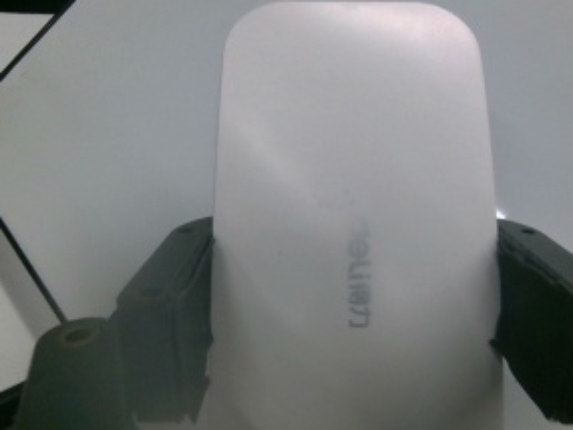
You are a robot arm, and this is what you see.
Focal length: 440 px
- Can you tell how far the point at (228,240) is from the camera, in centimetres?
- 9.0 centimetres
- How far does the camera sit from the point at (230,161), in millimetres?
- 93 millimetres
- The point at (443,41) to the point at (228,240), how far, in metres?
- 0.066 metres
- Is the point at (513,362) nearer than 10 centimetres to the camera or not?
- yes
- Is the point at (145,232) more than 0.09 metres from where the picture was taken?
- yes
